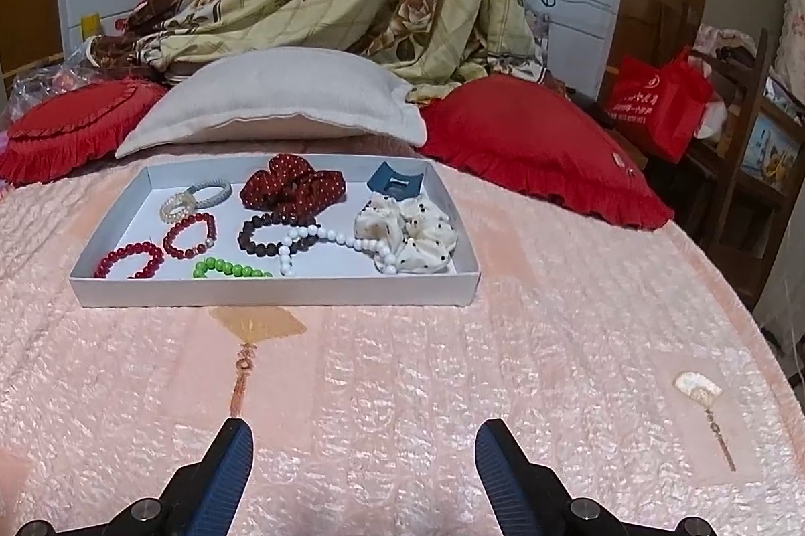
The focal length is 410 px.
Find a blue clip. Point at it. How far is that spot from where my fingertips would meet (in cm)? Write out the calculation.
Where the fingertips would meet: pixel (361, 435), depth: about 12.9 cm
Blue clip: pixel (388, 183), depth: about 41.7 cm
Ahead = object depth - fingertip depth = 41.7 - 12.9 = 28.8 cm
Right of the fingertips: about 3.2 cm
Down from the fingertips: about -18.2 cm
Straight-line distance = sqrt(ahead^2 + right^2 + down^2) = sqrt(28.8^2 + 3.2^2 + (-18.2)^2) = 34.2 cm
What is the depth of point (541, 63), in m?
0.944
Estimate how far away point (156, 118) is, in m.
0.479
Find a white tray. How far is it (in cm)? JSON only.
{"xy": [177, 285], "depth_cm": 28.9}
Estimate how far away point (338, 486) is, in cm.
21.9
